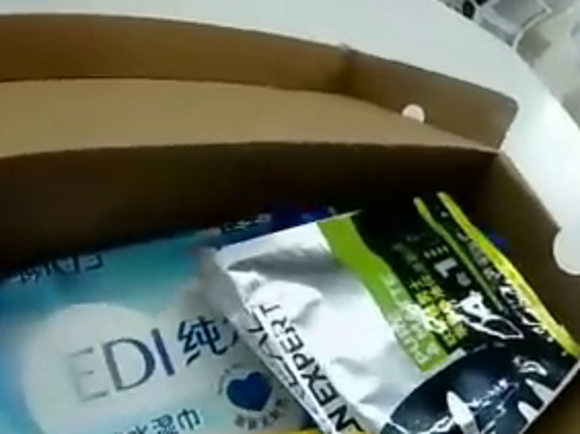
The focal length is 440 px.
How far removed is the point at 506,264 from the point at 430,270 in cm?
5.0

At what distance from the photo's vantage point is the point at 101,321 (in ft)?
0.45

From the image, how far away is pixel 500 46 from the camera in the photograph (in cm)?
97.0

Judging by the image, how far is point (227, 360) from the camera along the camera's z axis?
0.474ft

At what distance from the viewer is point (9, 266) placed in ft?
0.43

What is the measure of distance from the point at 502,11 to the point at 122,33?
287.0 centimetres

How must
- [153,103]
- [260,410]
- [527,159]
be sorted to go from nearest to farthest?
[260,410], [153,103], [527,159]

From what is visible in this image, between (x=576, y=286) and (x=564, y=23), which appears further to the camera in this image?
(x=564, y=23)

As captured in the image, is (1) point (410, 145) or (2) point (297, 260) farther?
(1) point (410, 145)

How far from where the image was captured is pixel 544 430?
15.9 cm

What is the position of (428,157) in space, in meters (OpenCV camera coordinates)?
(0.068, -0.030, 0.204)

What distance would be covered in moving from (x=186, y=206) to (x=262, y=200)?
0.107ft

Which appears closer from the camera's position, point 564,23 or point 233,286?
point 233,286

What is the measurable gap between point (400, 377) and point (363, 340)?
0.057ft

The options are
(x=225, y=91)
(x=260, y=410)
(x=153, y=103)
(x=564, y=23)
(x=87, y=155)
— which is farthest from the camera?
(x=564, y=23)

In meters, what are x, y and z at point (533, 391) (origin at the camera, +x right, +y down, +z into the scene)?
(0.095, 0.069, 0.141)

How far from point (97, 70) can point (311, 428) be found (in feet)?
0.75

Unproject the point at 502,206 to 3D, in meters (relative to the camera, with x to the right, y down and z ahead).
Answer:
(0.126, -0.007, 0.235)

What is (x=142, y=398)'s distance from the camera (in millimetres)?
127

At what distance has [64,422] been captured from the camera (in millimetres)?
113

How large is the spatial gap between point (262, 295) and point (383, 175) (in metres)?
0.09

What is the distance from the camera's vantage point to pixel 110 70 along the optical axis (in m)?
0.24

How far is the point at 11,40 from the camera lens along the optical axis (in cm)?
19.7
